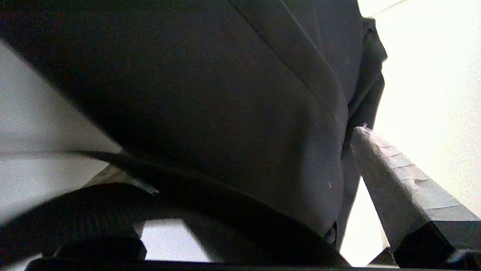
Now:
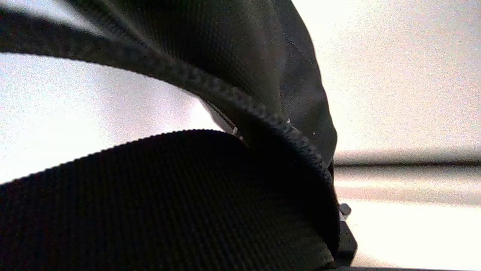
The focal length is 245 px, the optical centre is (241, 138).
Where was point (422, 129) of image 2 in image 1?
out of view
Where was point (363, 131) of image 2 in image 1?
out of view
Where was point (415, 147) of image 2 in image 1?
out of view
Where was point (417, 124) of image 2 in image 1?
out of view
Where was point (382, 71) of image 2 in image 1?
out of view
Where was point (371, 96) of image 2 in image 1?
out of view
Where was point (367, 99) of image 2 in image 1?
out of view
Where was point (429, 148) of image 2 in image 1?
out of view
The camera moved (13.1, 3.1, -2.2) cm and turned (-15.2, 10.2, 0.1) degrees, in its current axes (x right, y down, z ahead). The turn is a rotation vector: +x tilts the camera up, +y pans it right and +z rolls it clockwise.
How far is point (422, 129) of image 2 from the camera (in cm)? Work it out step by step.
Same point in image 1: out of view, so can't triangulate
Depth ≈ 39.0 cm
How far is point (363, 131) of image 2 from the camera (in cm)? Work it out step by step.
Same point in image 1: out of view, so can't triangulate
Depth ≈ 43.2 cm
